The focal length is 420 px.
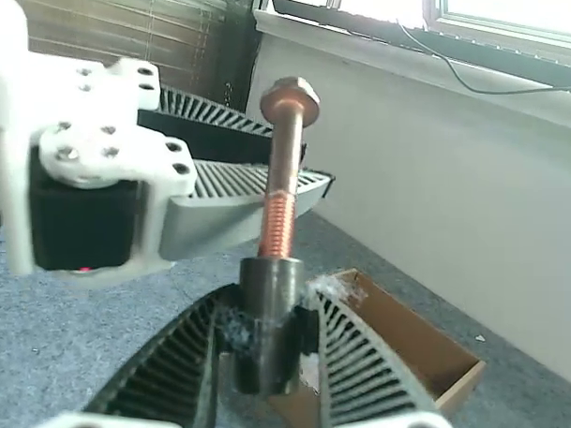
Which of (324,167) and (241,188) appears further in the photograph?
(324,167)

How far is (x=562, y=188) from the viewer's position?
1.378ft

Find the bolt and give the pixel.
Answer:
(283,169)

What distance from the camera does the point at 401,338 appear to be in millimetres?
407

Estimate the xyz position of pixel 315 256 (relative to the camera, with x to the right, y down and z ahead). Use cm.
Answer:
(4.0, 5.6, 56.1)

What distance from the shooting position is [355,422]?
0.08 metres

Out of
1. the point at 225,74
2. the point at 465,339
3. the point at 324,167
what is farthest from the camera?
the point at 225,74

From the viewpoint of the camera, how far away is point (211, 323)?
105 mm

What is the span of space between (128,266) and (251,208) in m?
0.04

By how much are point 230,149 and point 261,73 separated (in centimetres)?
62.5

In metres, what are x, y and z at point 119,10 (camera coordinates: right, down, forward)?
(-0.235, -0.288, 0.606)

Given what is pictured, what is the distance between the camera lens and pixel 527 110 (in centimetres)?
40.9

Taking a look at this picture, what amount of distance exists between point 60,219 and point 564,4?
0.93 metres

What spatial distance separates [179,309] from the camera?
40.2 centimetres

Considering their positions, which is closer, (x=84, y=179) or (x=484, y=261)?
(x=84, y=179)

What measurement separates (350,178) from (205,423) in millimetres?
564

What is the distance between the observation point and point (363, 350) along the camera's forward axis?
0.310 ft

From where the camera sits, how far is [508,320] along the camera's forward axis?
0.47 meters
